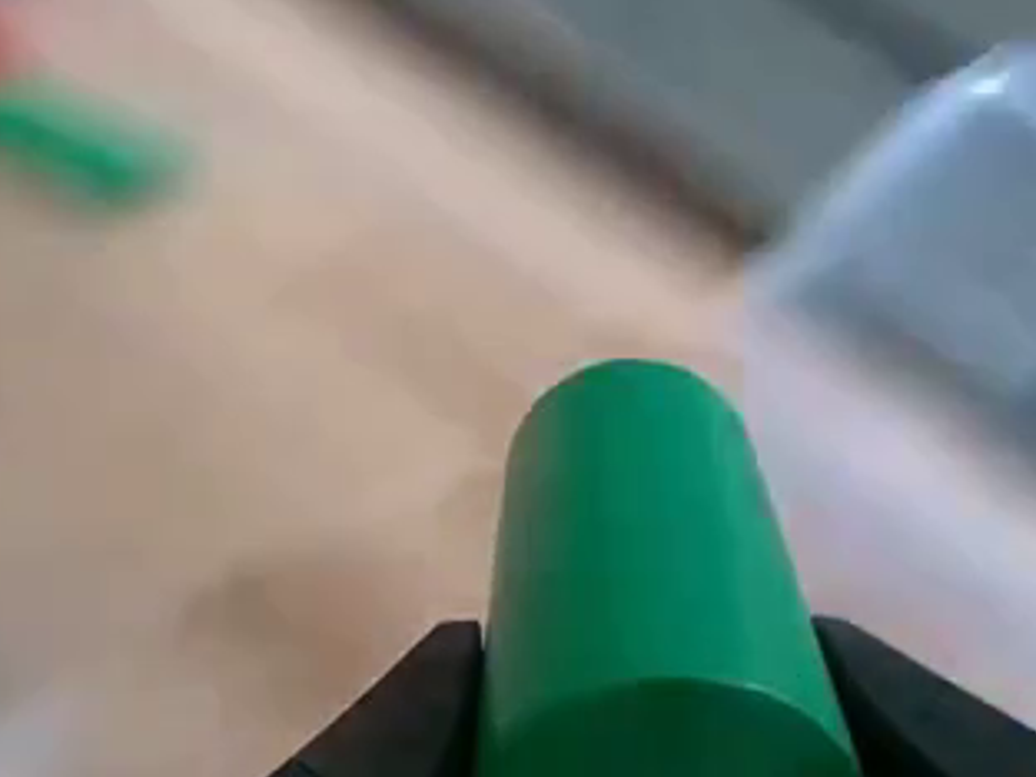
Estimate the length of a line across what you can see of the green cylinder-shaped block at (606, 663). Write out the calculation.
Physical span ≈ 2.7 cm
Edge pixels: (486, 654), (827, 681)
Span in pixels = √((827 - 486)² + (681 - 654)²) = 342 px
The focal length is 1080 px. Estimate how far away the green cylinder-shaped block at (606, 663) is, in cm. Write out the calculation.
Depth = focal length · physical span / span in pixels = 1080 · 2.7 / 342 = 8.5 cm
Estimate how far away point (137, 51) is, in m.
0.493
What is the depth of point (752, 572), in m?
0.093
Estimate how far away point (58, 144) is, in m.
0.463
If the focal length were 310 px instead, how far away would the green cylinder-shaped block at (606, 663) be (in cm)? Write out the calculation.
Depth = focal length · physical span / span in pixels = 310 · 2.7 / 342 = 2.4 cm
